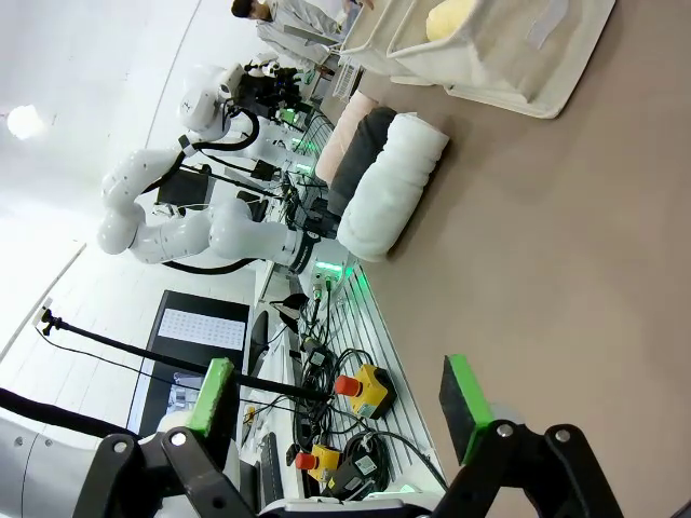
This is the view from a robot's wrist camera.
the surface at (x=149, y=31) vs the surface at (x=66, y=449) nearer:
surface at (x=66, y=449)
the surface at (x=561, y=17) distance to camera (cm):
26.7
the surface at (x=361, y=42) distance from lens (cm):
77.2
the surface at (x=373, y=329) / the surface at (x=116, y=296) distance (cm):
340.4
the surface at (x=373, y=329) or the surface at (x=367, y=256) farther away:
surface at (x=373, y=329)
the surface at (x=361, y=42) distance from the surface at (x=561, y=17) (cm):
59.6
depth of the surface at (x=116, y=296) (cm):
336.1
